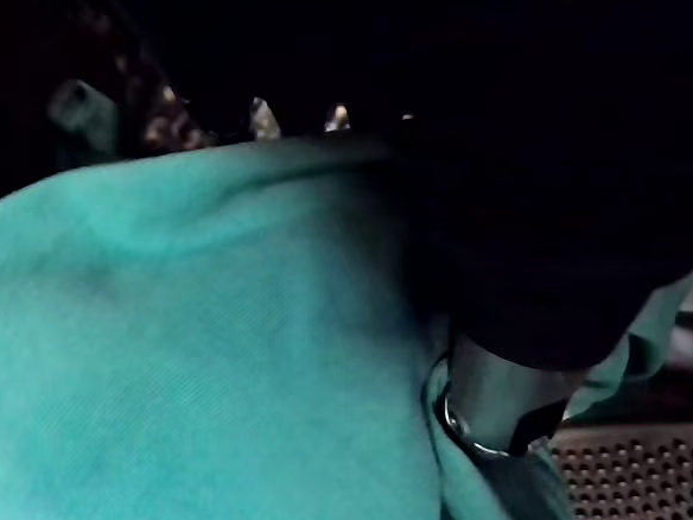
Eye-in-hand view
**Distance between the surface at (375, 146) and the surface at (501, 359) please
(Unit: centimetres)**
7

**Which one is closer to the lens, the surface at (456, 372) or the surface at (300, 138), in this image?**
surface at (456, 372)

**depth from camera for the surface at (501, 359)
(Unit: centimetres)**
6

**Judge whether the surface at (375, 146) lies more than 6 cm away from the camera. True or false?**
true

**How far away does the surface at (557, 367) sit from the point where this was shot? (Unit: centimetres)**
7

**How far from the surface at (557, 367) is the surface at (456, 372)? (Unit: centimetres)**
2

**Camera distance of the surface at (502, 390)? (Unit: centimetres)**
7

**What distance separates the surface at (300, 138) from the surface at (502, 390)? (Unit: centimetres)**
8

